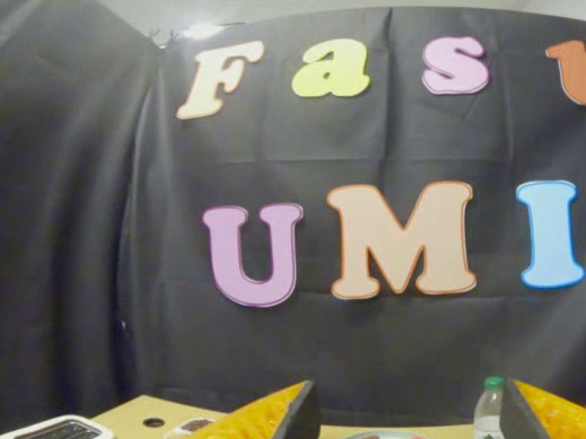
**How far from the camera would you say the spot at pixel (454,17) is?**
Close to 94.8 centimeters.

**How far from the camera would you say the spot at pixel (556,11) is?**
Close to 141.4 centimeters.

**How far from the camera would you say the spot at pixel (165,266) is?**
Close to 112.1 centimeters.

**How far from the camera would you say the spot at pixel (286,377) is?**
Close to 93.6 centimeters.

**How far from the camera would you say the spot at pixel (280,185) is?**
Close to 102.0 centimeters.

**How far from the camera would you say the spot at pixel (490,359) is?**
Close to 73.5 centimeters.

